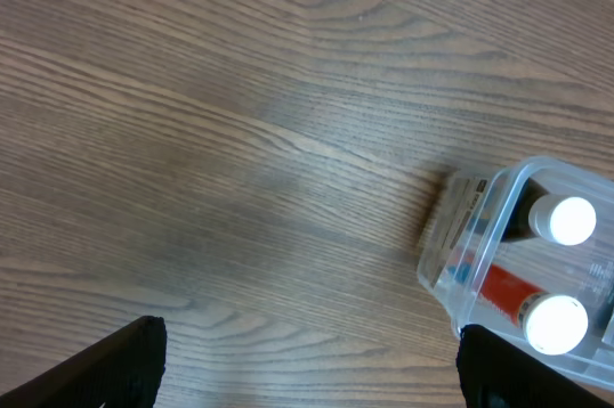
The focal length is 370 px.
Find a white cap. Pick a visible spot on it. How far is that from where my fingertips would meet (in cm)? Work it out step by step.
Where the fingertips would meet: pixel (306, 337), depth ≈ 9.5 cm
White cap: pixel (562, 218), depth ≈ 21.6 cm
Ahead = object depth - fingertip depth = 21.6 - 9.5 = 12.1 cm
Right of the fingertips ≈ 14.9 cm
Down from the fingertips ≈ -2.7 cm
Distance = √(ahead² + right² + down²) = √(12.1² + 14.9² + (-2.7)²) = 19.4 cm
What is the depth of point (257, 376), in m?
0.33
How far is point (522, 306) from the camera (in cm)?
20.6
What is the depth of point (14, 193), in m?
0.28
